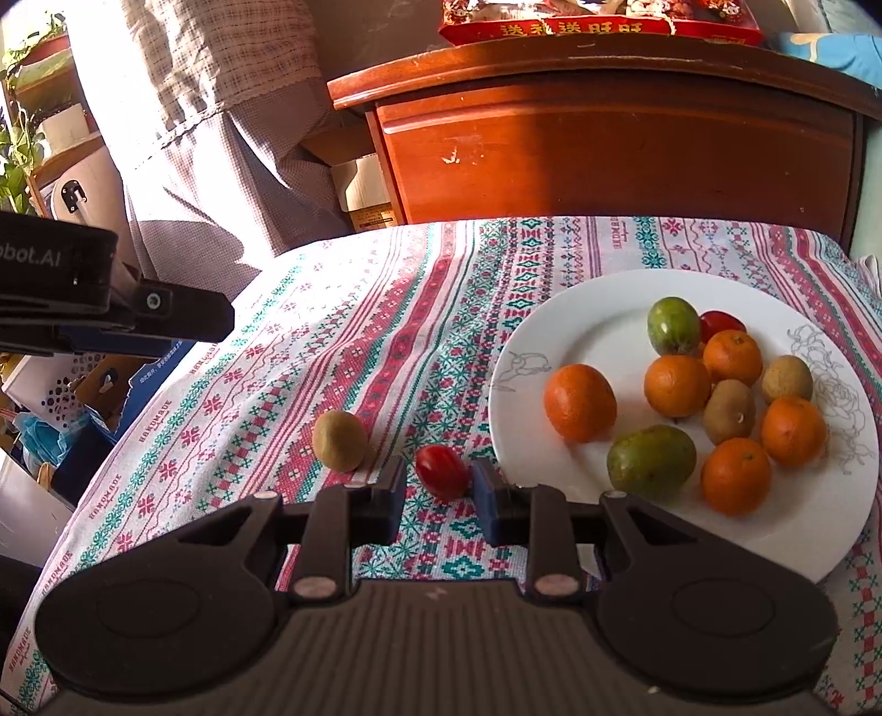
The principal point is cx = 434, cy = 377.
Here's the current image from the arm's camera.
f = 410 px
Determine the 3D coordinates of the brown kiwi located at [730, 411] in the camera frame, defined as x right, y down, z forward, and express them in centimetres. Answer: (12.0, 1.7, 13.5)
